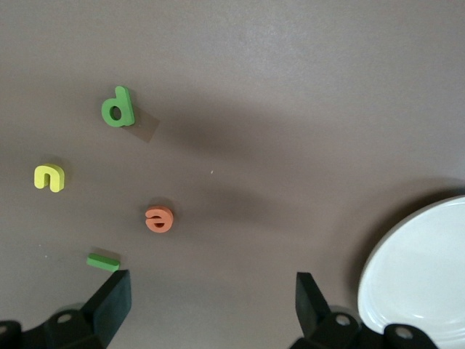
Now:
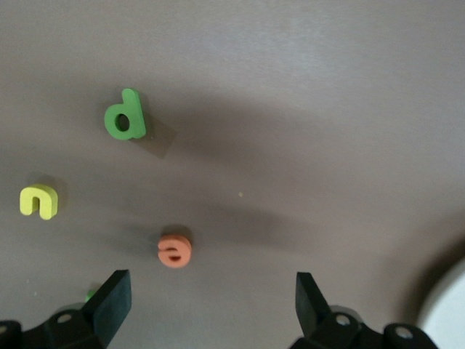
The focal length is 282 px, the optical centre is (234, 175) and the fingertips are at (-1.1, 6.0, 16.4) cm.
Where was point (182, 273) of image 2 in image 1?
[165, 237]
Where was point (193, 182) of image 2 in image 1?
[174, 162]
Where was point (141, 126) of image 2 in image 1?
[130, 116]
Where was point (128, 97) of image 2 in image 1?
[120, 93]
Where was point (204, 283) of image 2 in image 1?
[184, 247]
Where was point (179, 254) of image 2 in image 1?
[163, 221]
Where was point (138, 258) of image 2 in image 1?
[129, 225]
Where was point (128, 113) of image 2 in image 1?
[120, 105]
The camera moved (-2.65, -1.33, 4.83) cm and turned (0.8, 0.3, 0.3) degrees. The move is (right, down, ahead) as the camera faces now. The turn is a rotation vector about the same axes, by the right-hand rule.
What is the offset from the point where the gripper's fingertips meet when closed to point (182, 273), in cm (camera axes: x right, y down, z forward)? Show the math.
Same point in image 1: (165, 237)
Lens distortion: small
With the camera's turn undone = (165, 237) rotated by (-0.8, -0.3, -0.3) degrees = (164, 242)
Disparity in y = 242 - 273 = -31 px
Pixels from centre = 242 - 175 = 67 px
Depth = (focal length * move down - pixels from centre * move ahead) / disparity = (282 * (-1.33) - 67 * 4.83) / (-31) = (-375.06 - 323.61) / (-31) = -698.67 / (-31) = 22.5 cm
Right of the camera = (x - centre x) * depth / focal length = (182 - 234) * 22.5 / 282 = -4.1 cm
Down from the camera = (y - centre y) * depth / focal length = (273 - 175) * 22.5 / 282 = 7.8 cm
From the fingertips = (right, down, depth) - fingertips = (-4.1, 7.8, 22.5) - (-1.1, 6.0, 16.4) = (-3.0, 1.8, 6.1) cm
Between the fingers? no
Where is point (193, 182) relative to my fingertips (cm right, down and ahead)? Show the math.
Same point in image 1: (174, 162)
Lens distortion: small
With the camera's turn undone = (174, 162) rotated by (-0.8, -0.3, -0.3) degrees = (172, 166)
Disparity in x = 172 - 193 = -21 px
Pixels from centre = 172 - 234 = -62 px
Depth = (focal length * move right - pixels from centre * move ahead) / disparity = (282 * (-2.65) - (-62) * 4.83) / (-21) = (-747.3 - (-299.46)) / (-21) = -447.84 / (-21) = 21.3 cm
Right of the camera = (x - centre x) * depth / focal length = (193 - 234) * 21.3 / 282 = -3.1 cm
Down from the camera = (y - centre y) * depth / focal length = (182 - 175) * 21.3 / 282 = 0.5 cm
From the fingertips = (right, down, depth) - fingertips = (-3.1, 0.5, 21.3) - (-1.1, 6.0, 16.4) = (-2.0, -5.5, 4.9) cm
Between the fingers? no
